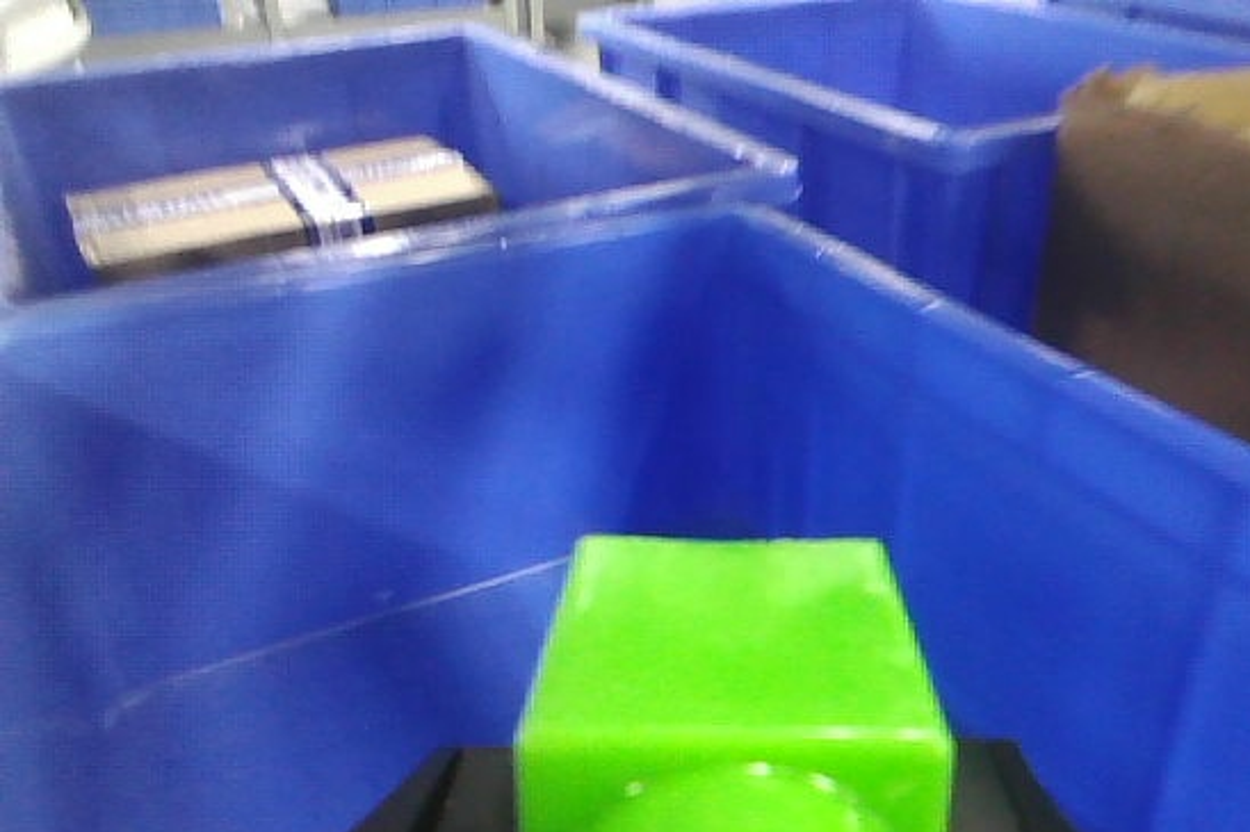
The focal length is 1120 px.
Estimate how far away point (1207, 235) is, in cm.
50.4
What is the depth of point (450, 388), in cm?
47.1
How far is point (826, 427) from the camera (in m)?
0.467
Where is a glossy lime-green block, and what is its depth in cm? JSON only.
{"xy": [731, 687], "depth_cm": 9.3}
